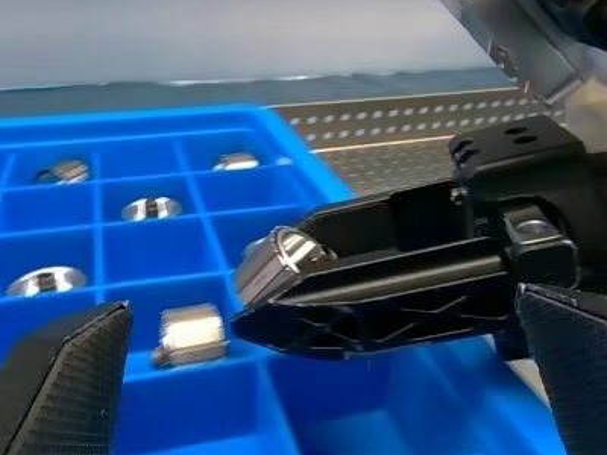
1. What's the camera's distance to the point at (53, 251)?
approx. 26.6 cm
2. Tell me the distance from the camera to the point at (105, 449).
approx. 8.8 cm
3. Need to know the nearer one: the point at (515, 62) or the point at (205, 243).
the point at (515, 62)
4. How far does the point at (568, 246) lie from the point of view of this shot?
approx. 13.4 cm
